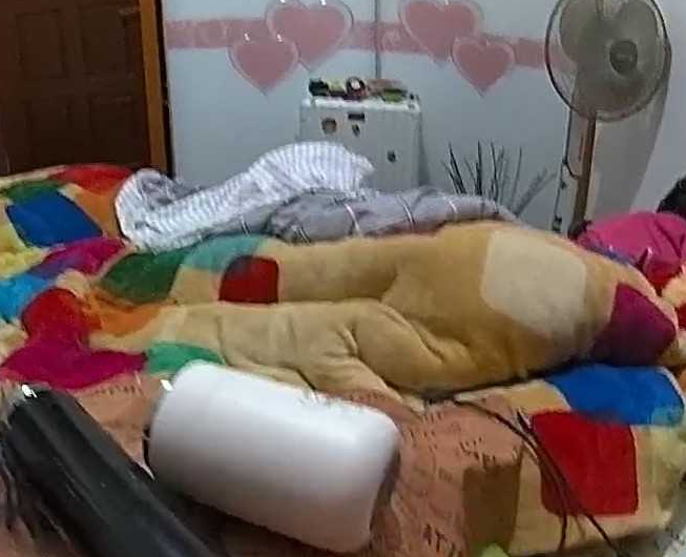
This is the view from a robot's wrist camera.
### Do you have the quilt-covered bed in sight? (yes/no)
Yes.

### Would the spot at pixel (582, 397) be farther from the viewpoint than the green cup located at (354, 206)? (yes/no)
Not in this picture.

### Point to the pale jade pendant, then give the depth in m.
No pale jade pendant in view.

